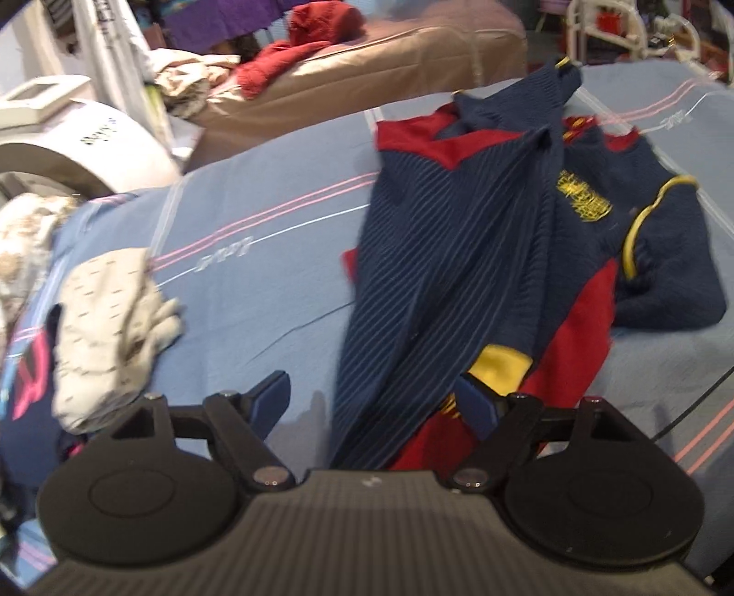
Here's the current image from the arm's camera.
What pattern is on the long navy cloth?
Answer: It has thin, lighter stripes.
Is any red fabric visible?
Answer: Yes, there is red fabric.
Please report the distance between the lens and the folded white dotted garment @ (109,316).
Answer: 23.5 cm
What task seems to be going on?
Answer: Folding or sorting clothes
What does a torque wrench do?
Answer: It tightens a bolt or nut to a set torque.
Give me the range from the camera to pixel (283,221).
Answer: 34.2 cm
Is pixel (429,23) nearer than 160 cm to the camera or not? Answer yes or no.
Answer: yes
